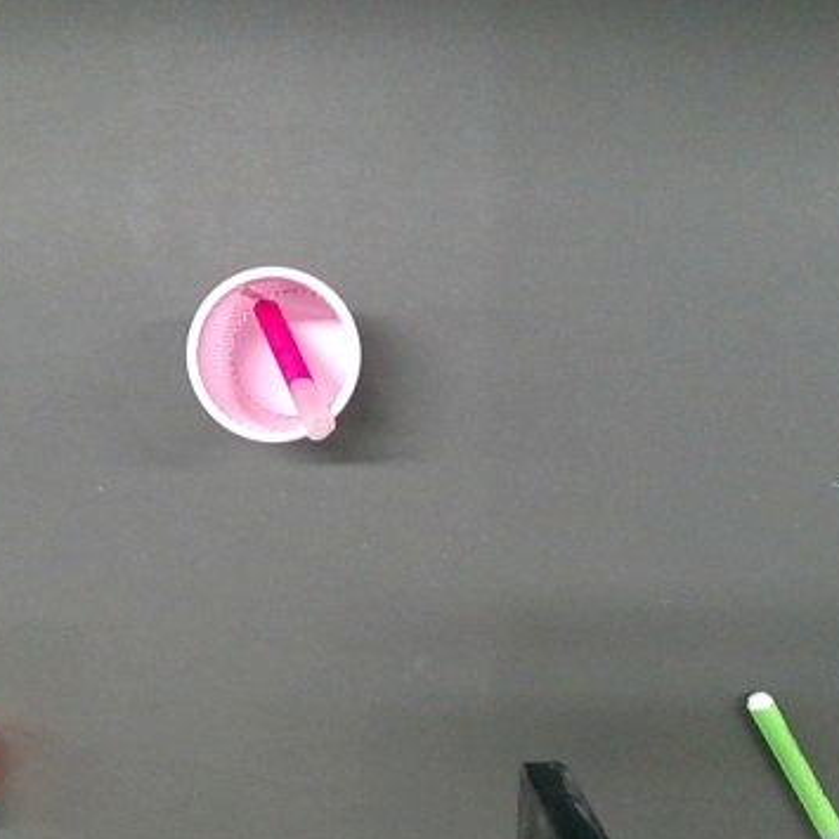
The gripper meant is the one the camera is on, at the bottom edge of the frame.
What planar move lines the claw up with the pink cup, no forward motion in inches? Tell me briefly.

1.6 in left and 3.8 in up.

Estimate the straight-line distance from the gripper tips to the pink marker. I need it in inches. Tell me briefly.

Around 13.0 in, I'd say.

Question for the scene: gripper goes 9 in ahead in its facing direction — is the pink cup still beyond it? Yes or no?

Yes

